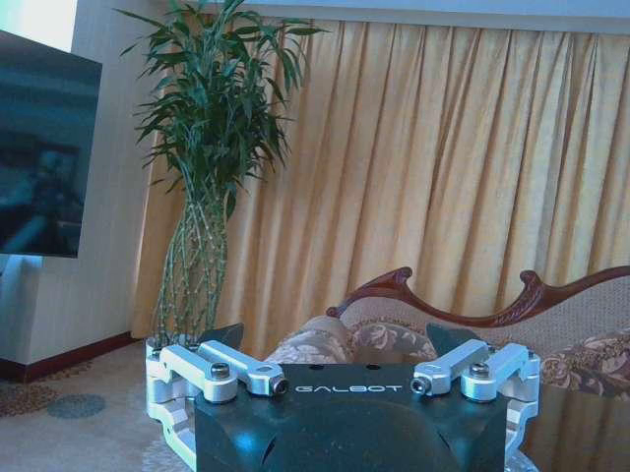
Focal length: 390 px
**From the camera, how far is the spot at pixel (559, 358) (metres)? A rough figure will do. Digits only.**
1.51

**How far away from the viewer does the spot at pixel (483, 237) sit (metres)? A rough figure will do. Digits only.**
2.32

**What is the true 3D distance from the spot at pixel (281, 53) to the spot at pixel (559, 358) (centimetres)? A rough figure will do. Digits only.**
196

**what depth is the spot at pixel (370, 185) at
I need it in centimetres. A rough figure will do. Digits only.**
245

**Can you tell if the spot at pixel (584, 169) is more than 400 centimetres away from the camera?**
No

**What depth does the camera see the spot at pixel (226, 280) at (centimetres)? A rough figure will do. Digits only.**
259

